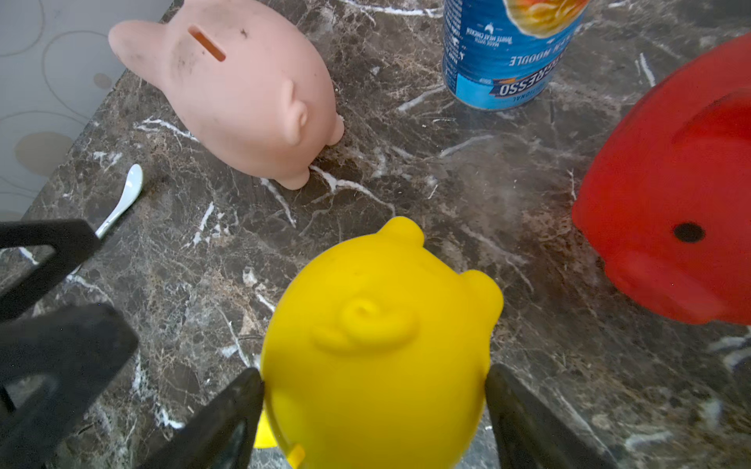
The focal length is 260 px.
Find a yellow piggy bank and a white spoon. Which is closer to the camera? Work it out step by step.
Yellow piggy bank: pixel (376, 354), depth: about 8.2 cm
White spoon: pixel (134, 181), depth: about 25.9 cm
Compare the depths: 8.2 < 25.9
Closer to the camera: yellow piggy bank
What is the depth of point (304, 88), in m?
0.157
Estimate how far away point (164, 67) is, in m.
0.151
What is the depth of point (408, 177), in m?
0.208
